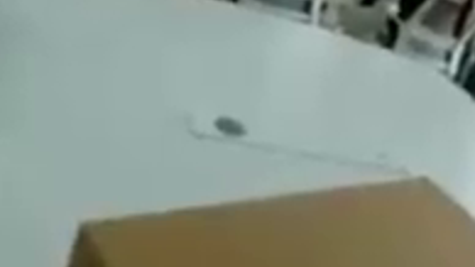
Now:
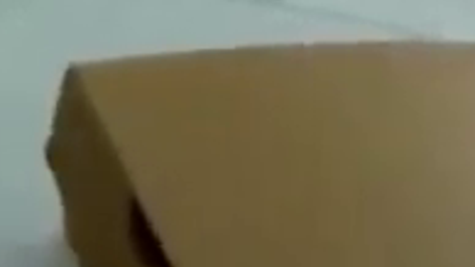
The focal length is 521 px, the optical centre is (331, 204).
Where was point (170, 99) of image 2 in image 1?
[156, 247]
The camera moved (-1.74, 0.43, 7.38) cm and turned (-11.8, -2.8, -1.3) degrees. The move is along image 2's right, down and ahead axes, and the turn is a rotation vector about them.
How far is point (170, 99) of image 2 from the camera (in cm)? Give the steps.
Same point in image 1: (156, 247)
Lens distortion: too large to triangulate
Estimated depth ≈ 16.3 cm
